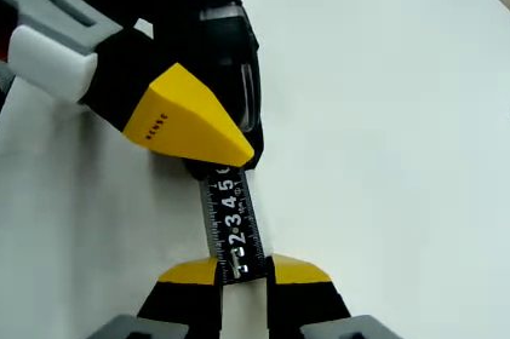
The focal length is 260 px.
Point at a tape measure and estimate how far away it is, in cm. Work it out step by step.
Pixel: (230, 218)
Edges: (207, 231), (255, 219)
Span in pixels = sqrt((255 - 207)**2 + (231 - 219)**2) = 49 px
Actual span ~ 2.3 cm
Depth = focal length * actual span / span in pixels = 260 * 2.3 / 49 = 12.2 cm
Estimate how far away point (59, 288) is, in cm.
11.2
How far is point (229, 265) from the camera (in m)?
0.102
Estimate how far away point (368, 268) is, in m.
0.118
